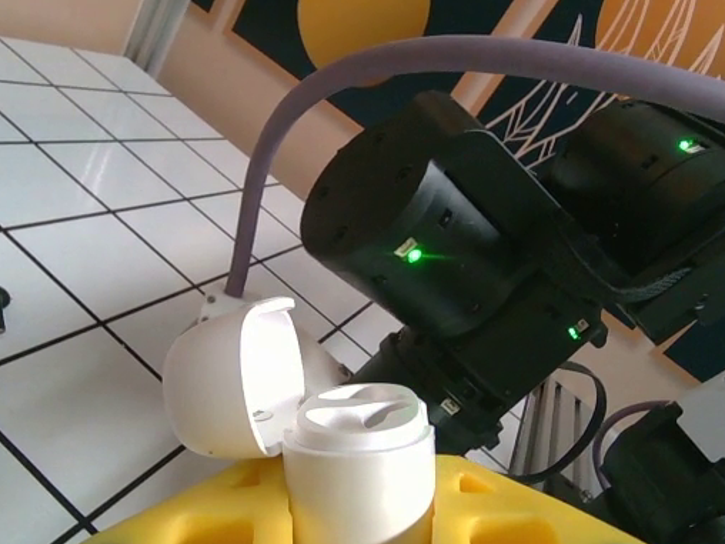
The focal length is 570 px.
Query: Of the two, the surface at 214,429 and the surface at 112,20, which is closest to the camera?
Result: The surface at 214,429 is closest.
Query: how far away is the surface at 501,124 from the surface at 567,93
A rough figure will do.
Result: Close to 80mm.
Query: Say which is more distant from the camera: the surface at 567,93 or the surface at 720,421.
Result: The surface at 567,93 is the more distant one.
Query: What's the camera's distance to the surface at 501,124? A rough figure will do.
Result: Somewhere near 690mm.
